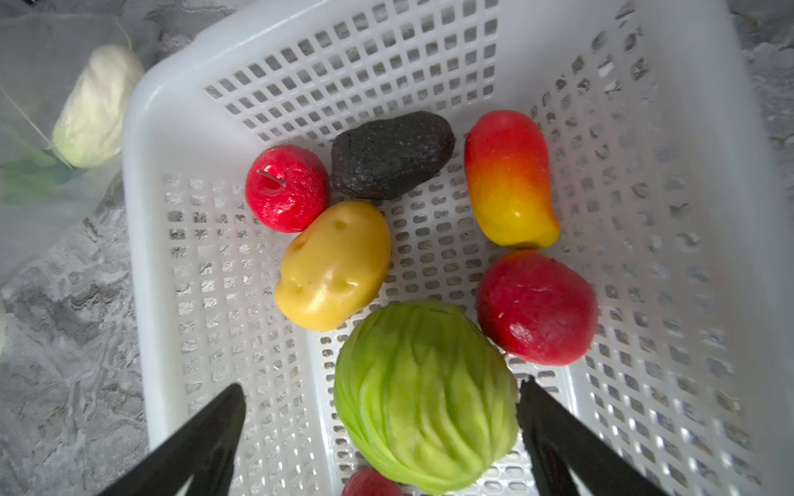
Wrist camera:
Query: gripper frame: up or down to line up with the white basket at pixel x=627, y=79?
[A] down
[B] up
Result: B
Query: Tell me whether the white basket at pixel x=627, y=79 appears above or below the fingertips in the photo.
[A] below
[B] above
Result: B
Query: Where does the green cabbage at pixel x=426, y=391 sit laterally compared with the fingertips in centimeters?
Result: right: 1.9 cm
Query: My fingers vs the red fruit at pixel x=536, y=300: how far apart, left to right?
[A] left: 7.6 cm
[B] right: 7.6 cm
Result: B
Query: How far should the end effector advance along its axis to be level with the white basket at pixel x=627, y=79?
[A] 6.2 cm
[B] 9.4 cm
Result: A
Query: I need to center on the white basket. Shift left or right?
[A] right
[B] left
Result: A
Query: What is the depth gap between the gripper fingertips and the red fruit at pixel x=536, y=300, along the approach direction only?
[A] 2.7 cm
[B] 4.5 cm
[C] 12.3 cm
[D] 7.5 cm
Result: B
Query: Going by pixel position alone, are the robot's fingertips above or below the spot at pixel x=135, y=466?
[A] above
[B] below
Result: A
